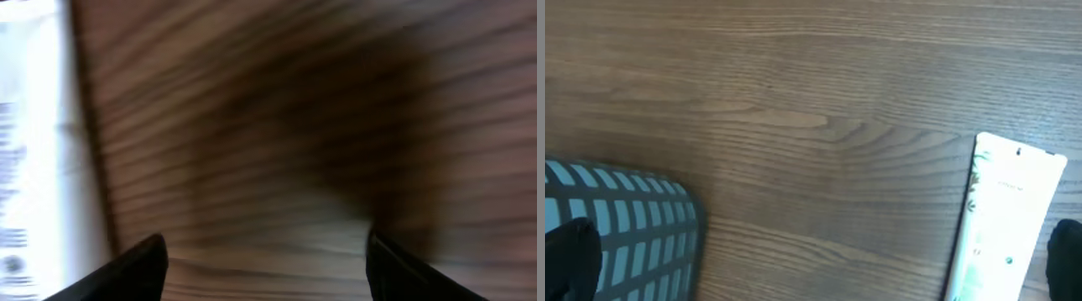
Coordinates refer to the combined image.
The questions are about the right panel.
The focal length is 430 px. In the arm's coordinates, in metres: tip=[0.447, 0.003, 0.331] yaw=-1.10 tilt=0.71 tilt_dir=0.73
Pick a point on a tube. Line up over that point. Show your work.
Tube: pixel (1000, 237)
Where the gripper would land: (890, 202)
Offset right in the image ≈ 0.096 m
Offset up in the image ≈ -0.028 m
Image right, in the arm's axes = (cos(yaw), sin(yaw)) = (cos(-1.10), sin(-1.10)) = (0.454, -0.891)
Image up, in the arm's axes = (-sin(yaw), cos(yaw)) = (0.891, 0.454)
Move = offset right × image right + offset up × image up = 0.096 × (0.454, -0.891) + (-0.028) × (0.891, 0.454) = (0.019, -0.098) m
Goal = tip + move = (0.447, 0.003) + (0.019, -0.098) = (0.466, -0.095) m
Length of the move = √(0.019² + (-0.098)²) = 0.100 m
Lined up already (within 0.02 m)? 0.100 ≥ 0.02, so no
